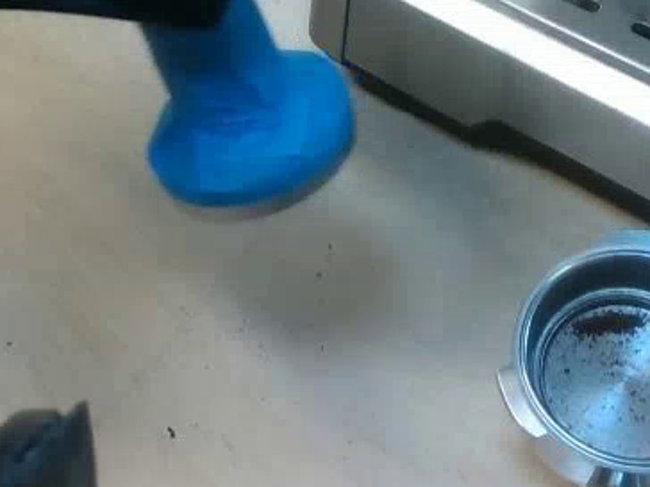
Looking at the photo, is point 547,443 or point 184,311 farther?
point 184,311

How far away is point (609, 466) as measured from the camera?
0.838 ft

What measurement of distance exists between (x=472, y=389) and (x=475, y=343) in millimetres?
16

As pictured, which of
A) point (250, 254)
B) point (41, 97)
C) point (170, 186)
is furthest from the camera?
point (41, 97)

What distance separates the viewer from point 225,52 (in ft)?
0.79

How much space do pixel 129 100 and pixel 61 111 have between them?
2.6cm

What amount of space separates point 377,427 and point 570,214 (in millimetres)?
101

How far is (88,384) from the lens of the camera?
352 mm

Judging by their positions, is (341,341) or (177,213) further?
(177,213)

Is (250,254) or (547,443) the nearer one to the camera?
(547,443)

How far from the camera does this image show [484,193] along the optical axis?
1.235 feet

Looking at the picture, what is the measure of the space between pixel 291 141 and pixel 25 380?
0.498ft

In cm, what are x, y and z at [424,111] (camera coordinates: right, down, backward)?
(3.7, -4.9, -40.0)

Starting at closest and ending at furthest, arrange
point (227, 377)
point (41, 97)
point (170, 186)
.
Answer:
point (170, 186)
point (227, 377)
point (41, 97)

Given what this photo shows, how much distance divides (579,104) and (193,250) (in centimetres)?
13.8

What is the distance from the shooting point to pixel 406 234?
14.59 inches

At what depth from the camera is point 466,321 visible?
350 mm

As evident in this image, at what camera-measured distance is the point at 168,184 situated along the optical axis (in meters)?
0.26

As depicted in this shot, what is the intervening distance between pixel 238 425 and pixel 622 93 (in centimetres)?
15.5

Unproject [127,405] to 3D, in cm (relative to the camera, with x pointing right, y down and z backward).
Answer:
(-6.2, 5.1, -34.6)

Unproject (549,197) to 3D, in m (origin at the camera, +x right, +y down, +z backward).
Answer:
(0.077, -0.016, -0.373)

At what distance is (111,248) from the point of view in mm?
381

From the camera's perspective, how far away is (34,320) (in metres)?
0.37
